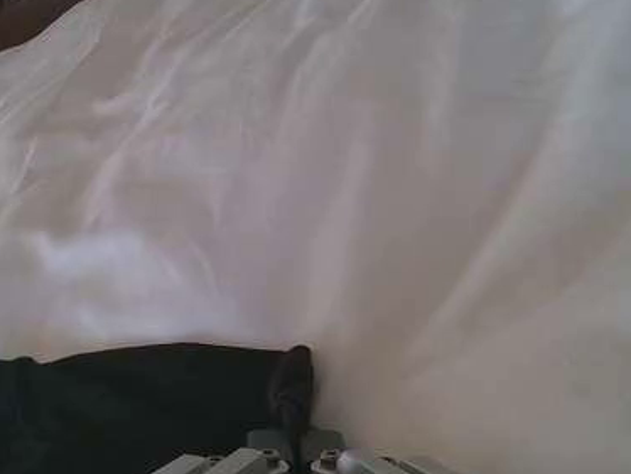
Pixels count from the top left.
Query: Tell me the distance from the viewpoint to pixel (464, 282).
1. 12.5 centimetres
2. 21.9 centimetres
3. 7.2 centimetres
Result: 2. 21.9 centimetres
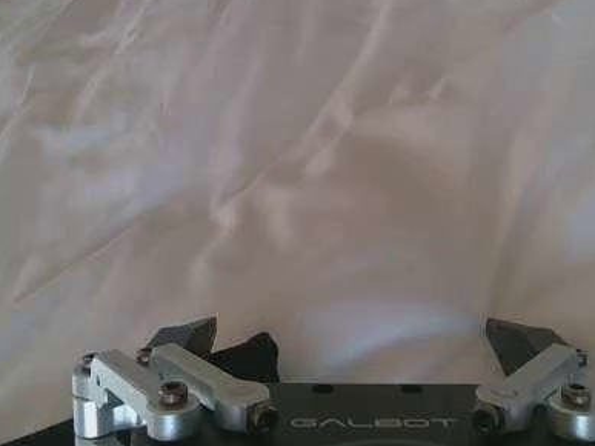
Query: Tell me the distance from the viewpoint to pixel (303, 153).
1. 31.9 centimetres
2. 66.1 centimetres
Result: 1. 31.9 centimetres
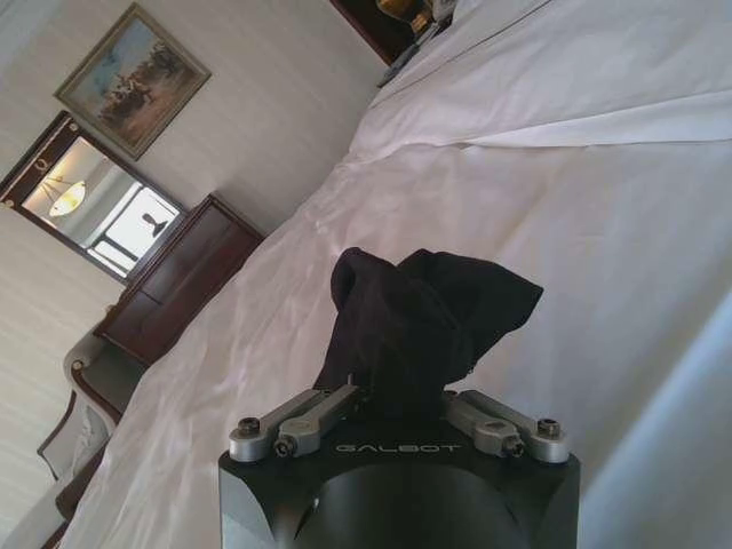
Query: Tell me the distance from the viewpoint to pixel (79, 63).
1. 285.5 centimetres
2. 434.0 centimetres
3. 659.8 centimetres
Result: 1. 285.5 centimetres
